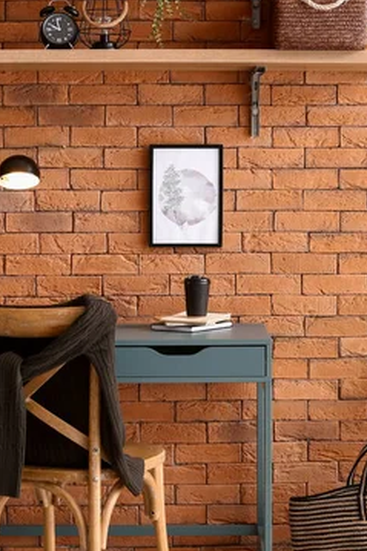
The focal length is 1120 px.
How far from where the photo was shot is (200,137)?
387cm

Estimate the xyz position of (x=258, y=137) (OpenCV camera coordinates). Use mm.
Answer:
(261, -480, 3864)

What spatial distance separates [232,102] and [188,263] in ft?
1.91

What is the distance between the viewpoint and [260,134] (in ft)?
12.7

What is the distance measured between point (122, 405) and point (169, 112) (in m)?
1.03

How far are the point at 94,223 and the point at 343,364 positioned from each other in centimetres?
100

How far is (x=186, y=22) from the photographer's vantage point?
12.6ft

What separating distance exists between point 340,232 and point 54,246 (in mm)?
994

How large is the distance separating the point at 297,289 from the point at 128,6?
113 centimetres

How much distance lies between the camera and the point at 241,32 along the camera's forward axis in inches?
151

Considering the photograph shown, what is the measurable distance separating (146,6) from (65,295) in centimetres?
104

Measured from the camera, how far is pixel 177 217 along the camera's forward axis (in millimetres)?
3873

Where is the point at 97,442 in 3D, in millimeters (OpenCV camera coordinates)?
(-234, 456, 3082)

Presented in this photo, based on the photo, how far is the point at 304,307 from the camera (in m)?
3.88

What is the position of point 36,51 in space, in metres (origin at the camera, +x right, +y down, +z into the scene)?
(-0.47, -0.72, 3.59)

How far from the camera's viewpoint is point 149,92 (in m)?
3.86

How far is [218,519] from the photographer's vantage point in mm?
3926

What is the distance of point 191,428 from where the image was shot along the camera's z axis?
3.91 m
